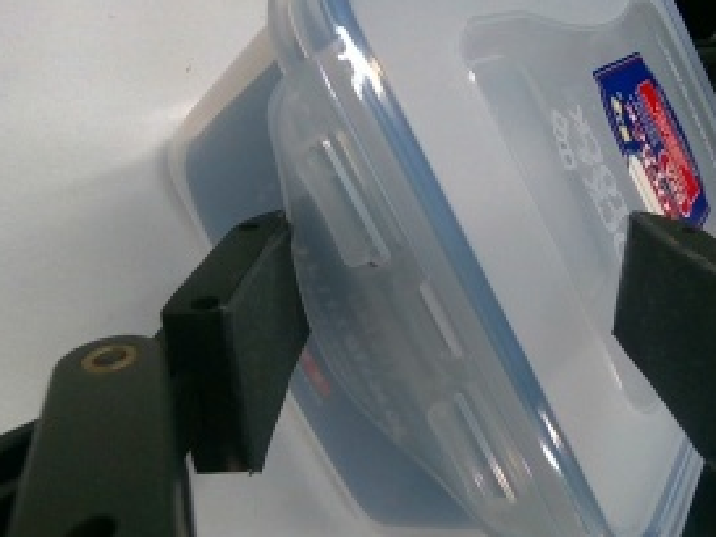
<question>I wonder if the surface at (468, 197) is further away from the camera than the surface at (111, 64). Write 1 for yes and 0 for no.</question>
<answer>0</answer>
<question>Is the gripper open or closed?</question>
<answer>The gripper is open.</answer>
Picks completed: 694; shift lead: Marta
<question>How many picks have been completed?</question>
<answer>694 picks have been completed.</answer>
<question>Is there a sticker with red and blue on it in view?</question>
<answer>Yes</answer>
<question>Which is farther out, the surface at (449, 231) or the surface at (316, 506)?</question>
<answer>surface at (316, 506)</answer>
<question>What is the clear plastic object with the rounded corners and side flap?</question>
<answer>Container</answer>
